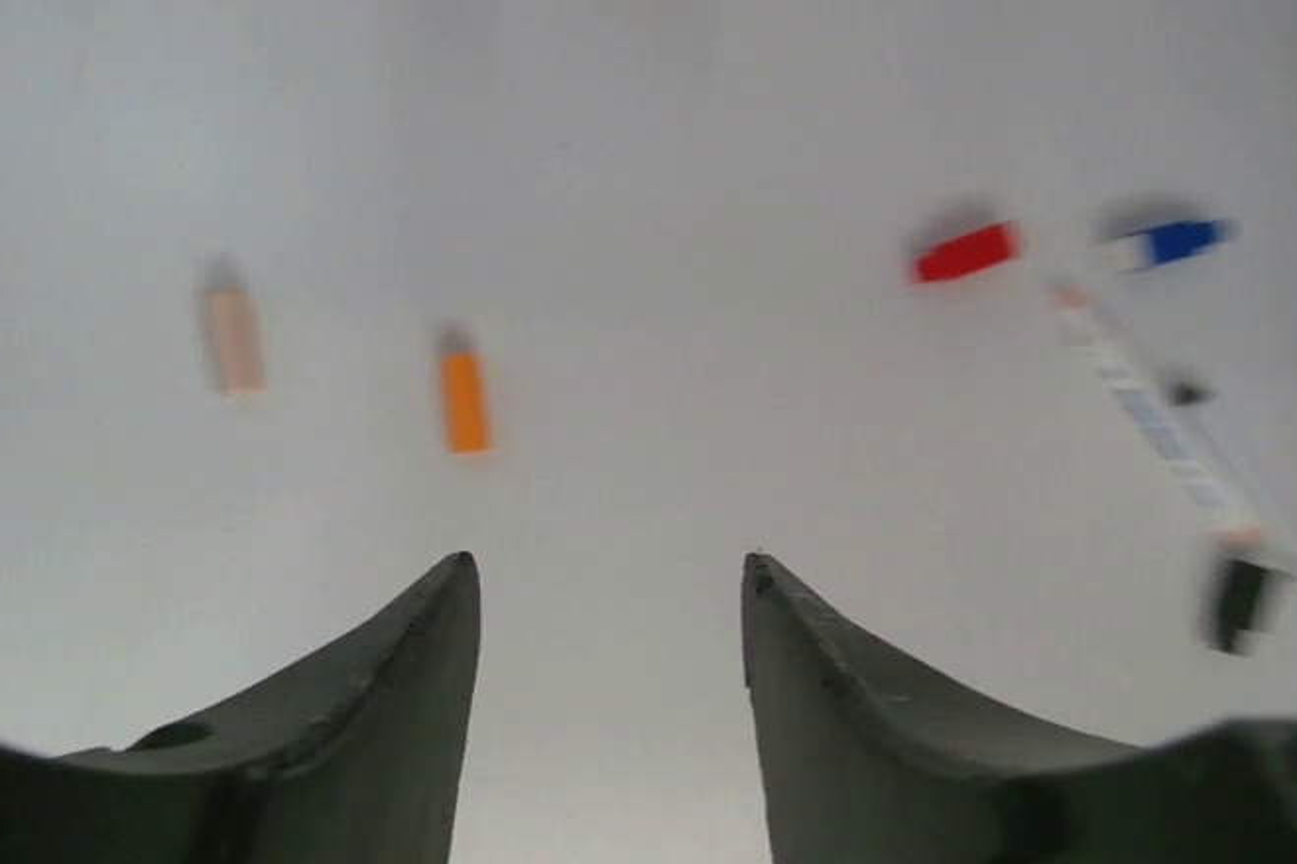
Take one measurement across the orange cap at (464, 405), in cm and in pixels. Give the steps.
True size ≈ 3.3 cm
Edges: (457, 347), (470, 450)
Size in pixels = √((470 − 457)² + (450 − 347)²) = 104 px
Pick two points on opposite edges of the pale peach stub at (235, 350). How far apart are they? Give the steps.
True size ≈ 3.3 cm
Edges: (225, 289), (243, 396)
Size in pixels = √((243 − 225)² + (396 − 289)²) = 109 px
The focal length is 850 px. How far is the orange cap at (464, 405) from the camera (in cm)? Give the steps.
Distance from the camera = focal length × true size ÷ size in pixels = 850 × 3.3 ÷ 104 = 27.0 cm
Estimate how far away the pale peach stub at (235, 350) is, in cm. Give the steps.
Distance from the camera = focal length × true size ÷ size in pixels = 850 × 3.3 ÷ 109 = 25.7 cm
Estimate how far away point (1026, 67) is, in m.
0.288
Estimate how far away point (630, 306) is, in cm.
27.6
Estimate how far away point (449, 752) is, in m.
0.118
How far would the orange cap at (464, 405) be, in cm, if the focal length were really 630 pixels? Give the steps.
Distance from the camera = focal length × true size ÷ size in pixels = 630 × 3.3 ÷ 104 = 20.0 cm
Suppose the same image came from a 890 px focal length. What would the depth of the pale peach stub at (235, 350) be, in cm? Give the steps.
Distance from the camera = focal length × true size ÷ size in pixels = 890 × 3.3 ÷ 109 = 26.9 cm
